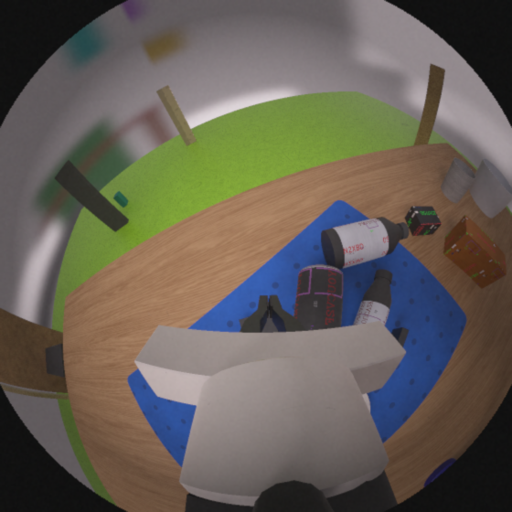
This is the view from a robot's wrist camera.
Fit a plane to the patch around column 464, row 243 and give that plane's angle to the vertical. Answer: 0°
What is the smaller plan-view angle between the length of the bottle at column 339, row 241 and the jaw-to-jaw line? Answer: 9°
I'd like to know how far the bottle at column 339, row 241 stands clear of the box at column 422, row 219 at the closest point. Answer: 0.05 m
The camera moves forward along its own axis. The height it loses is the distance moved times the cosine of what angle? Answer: 30°
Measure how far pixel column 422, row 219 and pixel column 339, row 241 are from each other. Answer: 0.21 m
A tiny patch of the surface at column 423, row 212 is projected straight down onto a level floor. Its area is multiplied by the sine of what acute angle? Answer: 90°
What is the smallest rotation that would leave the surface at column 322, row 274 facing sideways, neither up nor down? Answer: 88°
